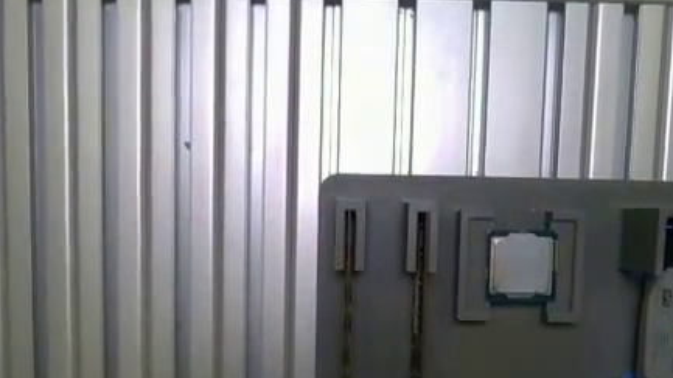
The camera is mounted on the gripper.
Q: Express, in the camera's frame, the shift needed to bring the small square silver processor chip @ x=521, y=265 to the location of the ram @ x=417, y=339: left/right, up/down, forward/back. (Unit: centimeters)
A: Left by 5.2 centimeters, then down by 3.9 centimeters, then forward by 1.2 centimeters.
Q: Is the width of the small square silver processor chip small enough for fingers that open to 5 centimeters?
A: Yes.
